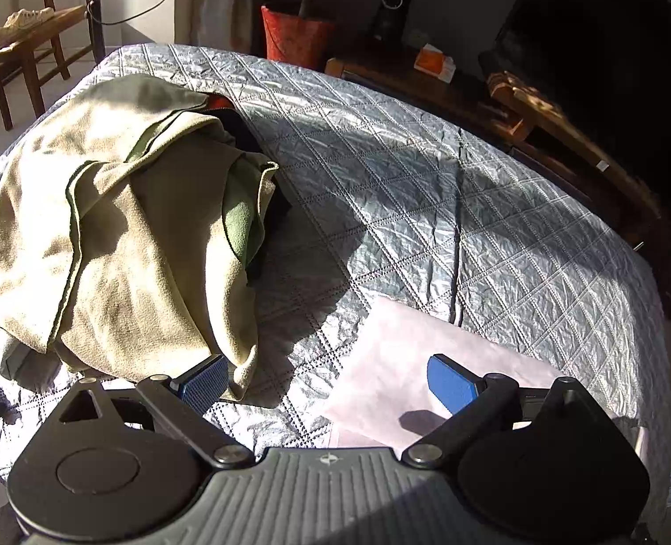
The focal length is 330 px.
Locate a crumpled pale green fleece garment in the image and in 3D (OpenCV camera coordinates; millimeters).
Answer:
(122, 228), at (-155, -33, 202)

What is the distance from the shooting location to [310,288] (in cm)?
28.1

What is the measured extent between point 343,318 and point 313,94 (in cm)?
33.8

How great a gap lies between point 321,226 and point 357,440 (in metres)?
0.20

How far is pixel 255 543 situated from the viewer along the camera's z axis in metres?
0.04

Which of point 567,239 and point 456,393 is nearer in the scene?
point 456,393

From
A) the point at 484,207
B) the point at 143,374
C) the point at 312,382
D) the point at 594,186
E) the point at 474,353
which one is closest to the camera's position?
the point at 143,374

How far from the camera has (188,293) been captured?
8.78 inches

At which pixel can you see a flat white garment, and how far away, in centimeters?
(417, 378), 26.3 centimeters

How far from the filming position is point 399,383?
25.8 centimetres

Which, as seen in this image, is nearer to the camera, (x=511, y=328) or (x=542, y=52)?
(x=511, y=328)

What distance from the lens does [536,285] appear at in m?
0.36

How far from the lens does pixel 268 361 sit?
0.794 ft

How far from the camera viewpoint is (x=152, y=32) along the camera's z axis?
0.76 metres

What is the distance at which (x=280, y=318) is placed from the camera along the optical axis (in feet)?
0.86

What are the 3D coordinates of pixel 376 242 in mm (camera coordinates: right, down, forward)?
(41, -30, 324)

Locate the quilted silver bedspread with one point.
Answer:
[440, 193]

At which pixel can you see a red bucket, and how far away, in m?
(294, 34), 0.760 m

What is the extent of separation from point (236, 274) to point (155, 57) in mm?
492

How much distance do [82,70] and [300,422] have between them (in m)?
1.71

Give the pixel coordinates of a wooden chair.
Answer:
(25,47)

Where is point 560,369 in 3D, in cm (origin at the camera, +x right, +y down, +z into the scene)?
(26.4, 11.1, 30.5)
